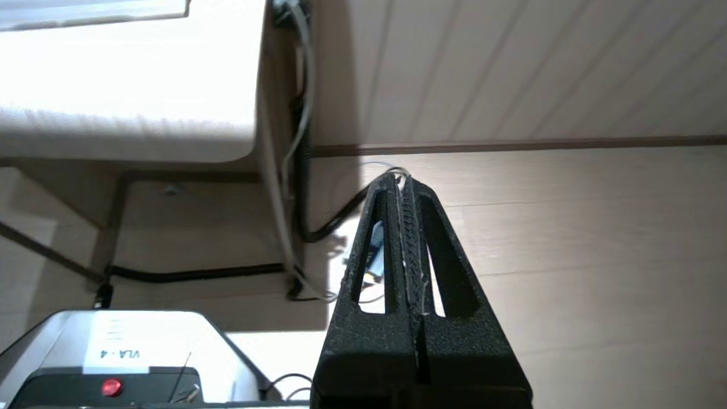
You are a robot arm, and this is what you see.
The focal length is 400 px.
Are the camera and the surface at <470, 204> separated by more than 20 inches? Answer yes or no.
yes
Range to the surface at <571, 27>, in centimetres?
Around 74.2 centimetres.
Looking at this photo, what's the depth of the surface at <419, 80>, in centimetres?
Estimated at 85.1 centimetres.
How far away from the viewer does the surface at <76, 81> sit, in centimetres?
Roughly 27.8 centimetres.
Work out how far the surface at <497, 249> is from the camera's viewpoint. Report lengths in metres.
Around 1.078 metres.
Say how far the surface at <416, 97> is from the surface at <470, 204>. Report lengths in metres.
Looks like 0.366 metres.
